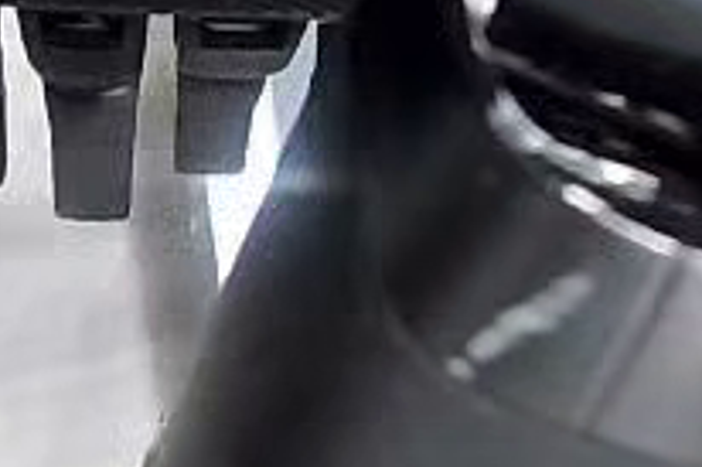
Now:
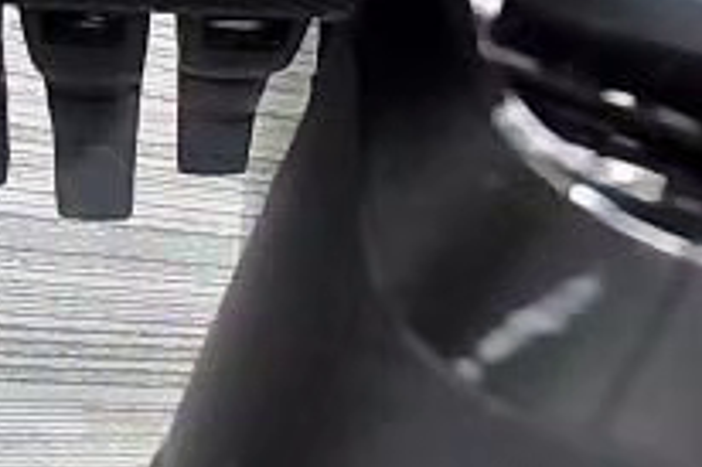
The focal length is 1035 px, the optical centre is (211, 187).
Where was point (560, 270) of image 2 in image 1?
on the gripper
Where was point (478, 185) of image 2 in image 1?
on the gripper
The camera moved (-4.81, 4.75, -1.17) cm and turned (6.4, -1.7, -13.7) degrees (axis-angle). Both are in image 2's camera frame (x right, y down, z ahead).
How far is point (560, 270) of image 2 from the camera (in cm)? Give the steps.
Match in image 1: it moves with the camera, so can't triangulate
Estimated depth ≈ 6.8 cm
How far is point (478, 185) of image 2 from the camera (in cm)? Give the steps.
Match in image 1: it moves with the camera, so can't triangulate
Estimated depth ≈ 6.9 cm
